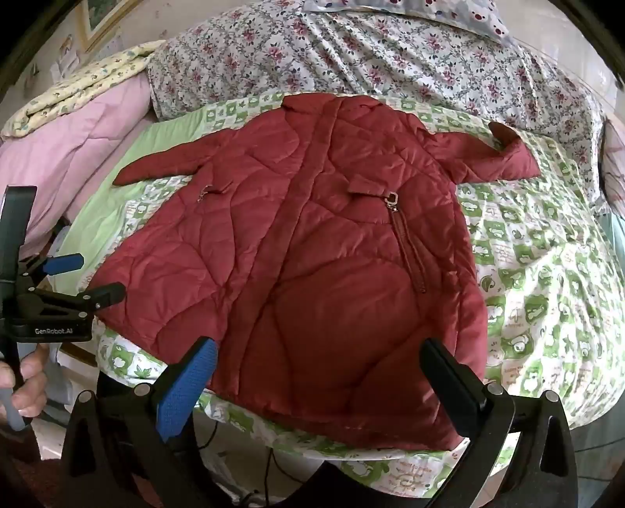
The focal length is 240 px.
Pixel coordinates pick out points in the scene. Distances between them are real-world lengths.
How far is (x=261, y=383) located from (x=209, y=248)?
0.19 m

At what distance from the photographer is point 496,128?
0.39m

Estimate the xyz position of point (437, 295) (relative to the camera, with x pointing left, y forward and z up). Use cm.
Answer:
(-10.0, 18.2, -2.3)

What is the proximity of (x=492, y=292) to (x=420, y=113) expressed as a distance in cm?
51.3

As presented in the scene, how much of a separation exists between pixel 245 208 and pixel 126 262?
0.661ft

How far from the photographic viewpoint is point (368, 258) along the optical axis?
9.33 inches

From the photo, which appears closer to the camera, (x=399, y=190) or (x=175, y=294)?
(x=175, y=294)

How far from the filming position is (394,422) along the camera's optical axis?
127 mm

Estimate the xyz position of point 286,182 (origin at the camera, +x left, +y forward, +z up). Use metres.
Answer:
(0.047, 0.363, 0.136)

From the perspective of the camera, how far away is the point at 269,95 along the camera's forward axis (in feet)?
1.85

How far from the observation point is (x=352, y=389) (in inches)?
6.27

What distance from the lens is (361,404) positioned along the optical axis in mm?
148

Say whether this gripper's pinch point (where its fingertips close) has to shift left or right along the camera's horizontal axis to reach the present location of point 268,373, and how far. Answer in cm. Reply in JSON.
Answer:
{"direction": "left", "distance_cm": 4.6}

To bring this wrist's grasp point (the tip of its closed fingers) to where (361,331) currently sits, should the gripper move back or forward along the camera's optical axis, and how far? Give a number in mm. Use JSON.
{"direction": "forward", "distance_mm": 47}

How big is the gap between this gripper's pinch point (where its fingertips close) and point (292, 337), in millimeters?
85

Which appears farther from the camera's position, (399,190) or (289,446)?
(399,190)

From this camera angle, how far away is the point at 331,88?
1.763 ft

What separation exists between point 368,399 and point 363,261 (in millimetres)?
132

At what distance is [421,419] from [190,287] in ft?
0.91

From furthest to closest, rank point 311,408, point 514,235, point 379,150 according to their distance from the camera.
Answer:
point 379,150
point 514,235
point 311,408

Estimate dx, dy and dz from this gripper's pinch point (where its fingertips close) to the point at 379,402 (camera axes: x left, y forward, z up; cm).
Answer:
(-4.1, 1.1, -5.4)

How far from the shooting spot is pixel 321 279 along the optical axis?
23.4cm

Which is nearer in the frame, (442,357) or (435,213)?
(442,357)

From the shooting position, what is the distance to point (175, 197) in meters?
0.38

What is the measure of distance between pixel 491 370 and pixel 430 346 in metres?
0.13

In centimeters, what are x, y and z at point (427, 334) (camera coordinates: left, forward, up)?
(-7.9, 15.4, -4.7)

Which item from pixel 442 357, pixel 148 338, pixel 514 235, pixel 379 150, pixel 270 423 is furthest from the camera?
pixel 379 150
